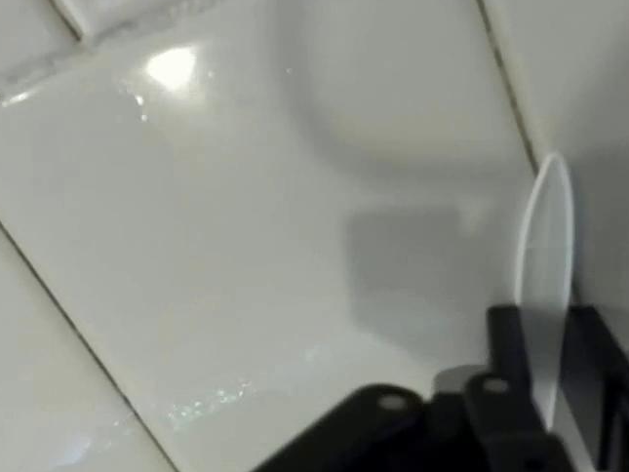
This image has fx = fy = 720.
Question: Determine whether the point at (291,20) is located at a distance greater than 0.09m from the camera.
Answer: Yep.

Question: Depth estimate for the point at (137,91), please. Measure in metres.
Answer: About 0.149m.

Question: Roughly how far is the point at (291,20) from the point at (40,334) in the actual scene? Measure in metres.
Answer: About 0.093m.

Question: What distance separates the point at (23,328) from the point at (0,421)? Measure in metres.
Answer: About 0.029m.

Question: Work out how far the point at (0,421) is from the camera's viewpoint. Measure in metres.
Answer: About 0.185m.

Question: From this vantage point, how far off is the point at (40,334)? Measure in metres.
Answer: About 0.174m.

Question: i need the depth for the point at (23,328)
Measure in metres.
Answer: About 0.174m.

